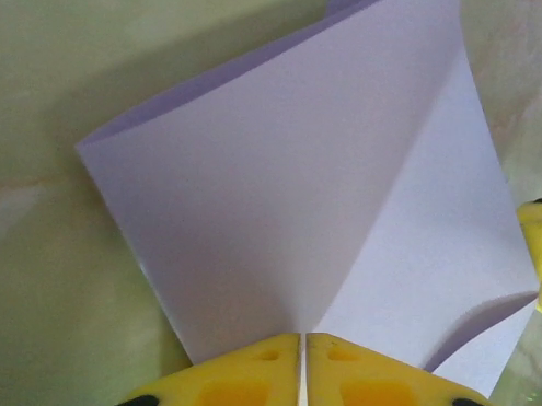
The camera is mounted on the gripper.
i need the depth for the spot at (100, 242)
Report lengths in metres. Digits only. 0.064
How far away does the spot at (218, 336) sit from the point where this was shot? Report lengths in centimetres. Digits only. 7.9
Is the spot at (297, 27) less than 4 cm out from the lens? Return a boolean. false
